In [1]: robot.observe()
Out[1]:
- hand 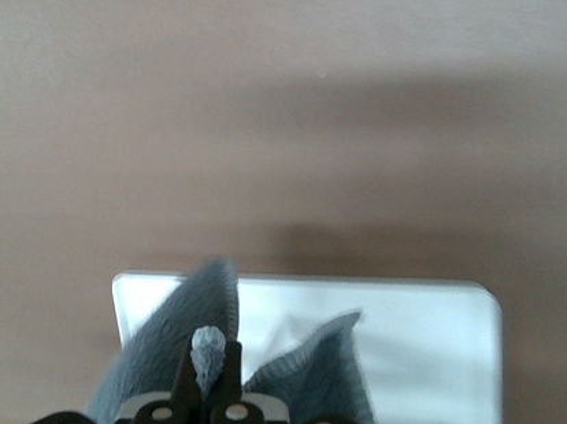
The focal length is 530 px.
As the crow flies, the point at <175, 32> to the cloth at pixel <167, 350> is 0.193 meters.
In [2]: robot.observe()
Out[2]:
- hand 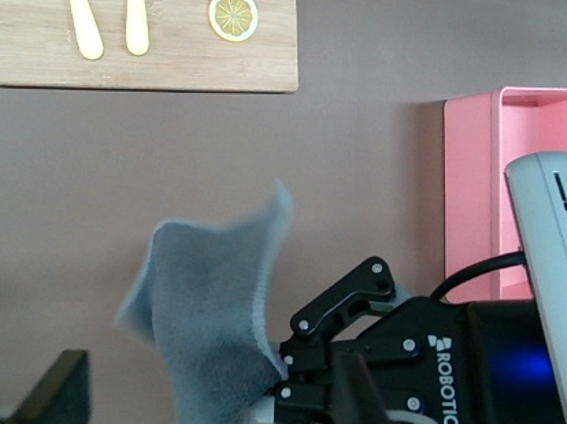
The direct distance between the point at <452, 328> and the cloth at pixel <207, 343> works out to 0.102 meters.
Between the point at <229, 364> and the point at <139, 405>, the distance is 0.422 meters.
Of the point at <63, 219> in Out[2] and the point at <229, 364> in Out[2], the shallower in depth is the point at <229, 364> in Out[2].
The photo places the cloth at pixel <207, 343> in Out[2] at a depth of 0.221 meters.
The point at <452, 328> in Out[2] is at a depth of 0.231 meters.
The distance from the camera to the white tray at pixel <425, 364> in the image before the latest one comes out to 0.317 meters.
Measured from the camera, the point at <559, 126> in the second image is 0.946 meters away.
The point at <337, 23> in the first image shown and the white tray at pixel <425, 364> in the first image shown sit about 0.198 meters from each other.
